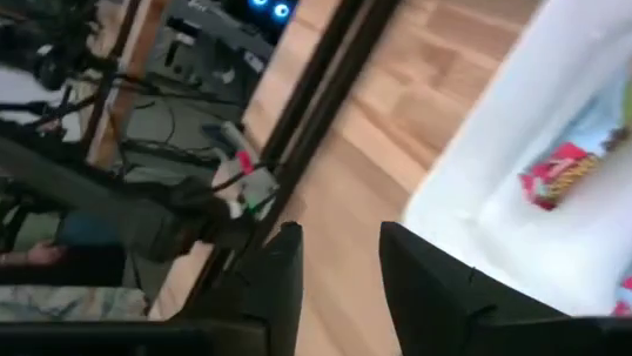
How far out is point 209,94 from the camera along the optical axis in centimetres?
254.6

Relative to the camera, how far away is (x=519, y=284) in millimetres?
263

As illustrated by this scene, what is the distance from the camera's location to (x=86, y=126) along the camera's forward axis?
1.420m

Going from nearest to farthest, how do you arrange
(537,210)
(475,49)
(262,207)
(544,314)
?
(544,314) → (537,210) → (475,49) → (262,207)

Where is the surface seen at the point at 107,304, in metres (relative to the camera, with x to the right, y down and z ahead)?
(-1.587, 0.965, 2.872)

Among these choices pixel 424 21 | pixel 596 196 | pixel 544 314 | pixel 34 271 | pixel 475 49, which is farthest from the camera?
pixel 34 271

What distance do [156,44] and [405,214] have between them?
1246mm

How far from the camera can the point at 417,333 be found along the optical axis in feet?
0.263

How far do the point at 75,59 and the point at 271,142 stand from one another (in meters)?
1.149

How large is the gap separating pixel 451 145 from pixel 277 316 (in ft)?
0.644

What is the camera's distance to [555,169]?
9.23 inches

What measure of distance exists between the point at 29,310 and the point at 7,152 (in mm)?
2911

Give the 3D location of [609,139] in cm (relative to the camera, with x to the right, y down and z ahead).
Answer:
(16.9, -2.2, 22.0)

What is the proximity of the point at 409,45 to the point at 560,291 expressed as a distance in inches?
10.00

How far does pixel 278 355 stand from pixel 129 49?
141.1cm

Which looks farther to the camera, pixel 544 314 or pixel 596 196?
pixel 596 196

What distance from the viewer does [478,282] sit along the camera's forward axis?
70 millimetres

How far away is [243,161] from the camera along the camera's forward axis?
1.536ft

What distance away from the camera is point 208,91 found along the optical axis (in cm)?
255.9

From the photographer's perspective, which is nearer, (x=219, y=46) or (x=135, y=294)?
(x=219, y=46)

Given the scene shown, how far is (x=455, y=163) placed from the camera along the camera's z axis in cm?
23.7

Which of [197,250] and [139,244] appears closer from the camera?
[139,244]

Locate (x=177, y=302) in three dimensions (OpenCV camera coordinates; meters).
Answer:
(-0.233, 0.210, 0.639)
